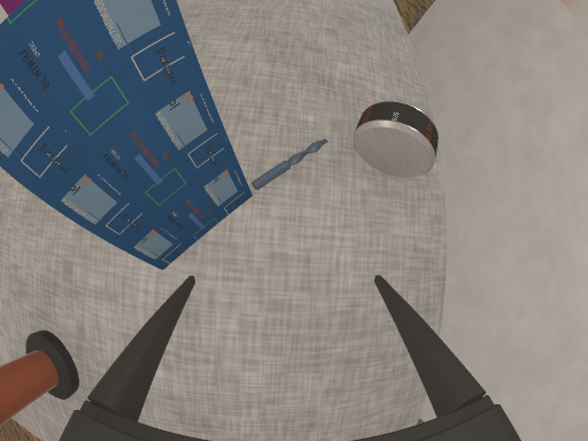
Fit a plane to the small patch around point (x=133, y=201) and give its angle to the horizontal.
67 deg.
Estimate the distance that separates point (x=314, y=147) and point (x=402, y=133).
9.1 cm.
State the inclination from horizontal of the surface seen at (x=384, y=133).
90 deg.
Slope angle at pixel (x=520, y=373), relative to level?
90 deg.
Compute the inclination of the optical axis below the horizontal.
77 deg.
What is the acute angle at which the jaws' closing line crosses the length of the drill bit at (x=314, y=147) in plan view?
37 deg.
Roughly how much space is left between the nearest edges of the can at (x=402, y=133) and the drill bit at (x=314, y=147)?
2.6 cm.
